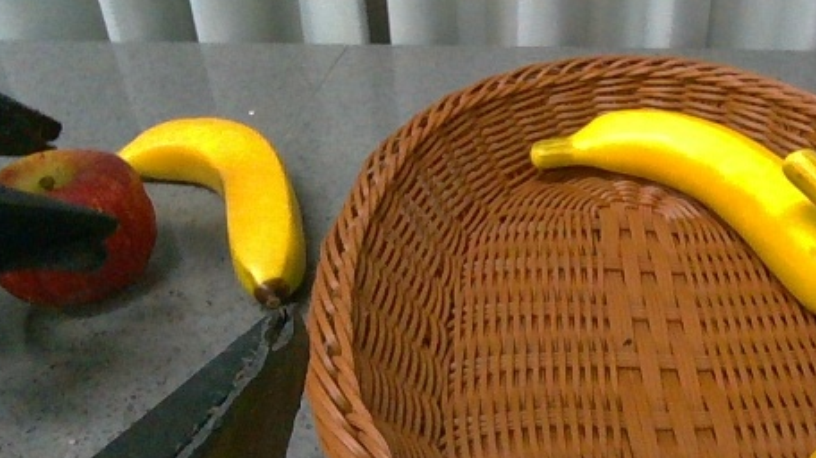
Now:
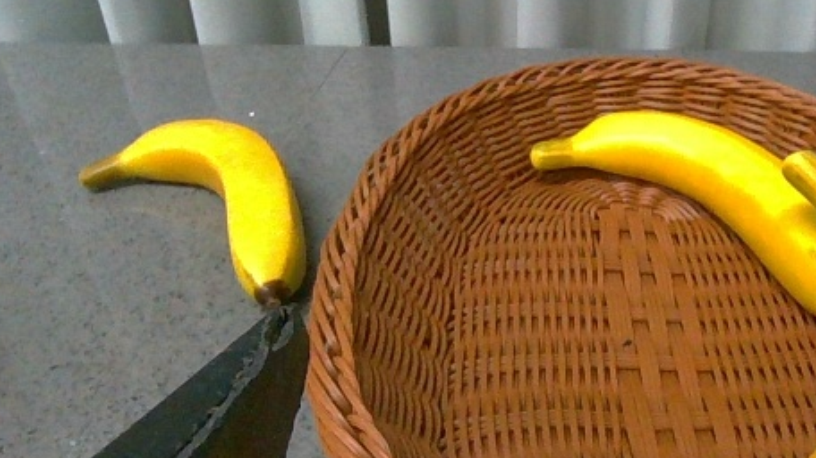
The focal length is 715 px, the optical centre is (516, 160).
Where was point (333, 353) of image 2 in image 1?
[333, 352]
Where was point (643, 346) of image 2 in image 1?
[643, 345]
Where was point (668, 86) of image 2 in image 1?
[669, 85]
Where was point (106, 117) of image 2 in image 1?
[106, 115]
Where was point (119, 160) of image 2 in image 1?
[118, 158]
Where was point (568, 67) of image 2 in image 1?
[568, 65]
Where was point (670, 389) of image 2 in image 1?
[670, 388]
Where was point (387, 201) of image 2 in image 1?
[387, 199]
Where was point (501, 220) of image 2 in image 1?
[502, 219]
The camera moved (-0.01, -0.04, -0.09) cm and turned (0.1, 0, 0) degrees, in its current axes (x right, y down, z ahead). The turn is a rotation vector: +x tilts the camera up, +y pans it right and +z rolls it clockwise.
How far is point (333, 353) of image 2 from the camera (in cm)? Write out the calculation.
Same point in image 1: (333, 352)
Lens distortion: small
Without the rotation = (333, 352) rotated by (-0.1, 0, 0) degrees = (333, 353)
Shift in x = 333 - 333 = 0 px, too small to triangulate
Estimated depth ≈ 21.7 cm
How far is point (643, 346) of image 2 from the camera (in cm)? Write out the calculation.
Same point in image 1: (643, 345)
Lens distortion: small
Without the rotation = (643, 345) rotated by (-0.1, 0, 0) degrees = (643, 346)
Shift in x = 643 - 643 = 0 px, too small to triangulate
Estimated depth ≈ 29.4 cm
